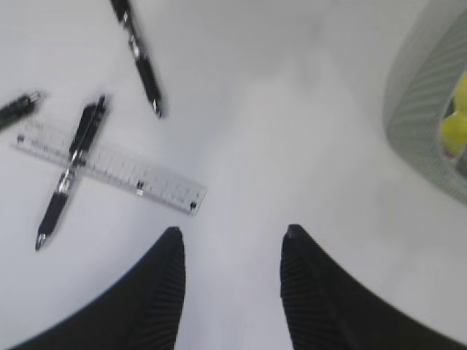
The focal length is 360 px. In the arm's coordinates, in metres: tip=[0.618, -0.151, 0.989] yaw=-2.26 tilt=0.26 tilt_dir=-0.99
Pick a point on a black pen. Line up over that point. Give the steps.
Black pen: pixel (23, 106)
Where the gripper would land: (208, 150)
Offset right in the picture: about -0.149 m
Offset up in the picture: about 0.039 m
Picture right, in the arm's axes = (cos(yaw), sin(yaw)) = (cos(-2.26), sin(-2.26)) = (-0.636, -0.772)
Picture up, in the arm's axes = (-sin(yaw), cos(yaw)) = (0.772, -0.636)
Move = offset right * picture right + offset up * picture up = -0.149 * (-0.636, -0.772) + 0.039 * (0.772, -0.636) = (0.125, 0.090) m
Goal = tip + move = (0.618, -0.151) + (0.125, 0.090) = (0.743, -0.061) m
Distance to move = sqrt(0.125^2 + 0.090^2) = 0.154 m
Lined up before moving (within 0.02 m)? 0.154 >= 0.02, so no
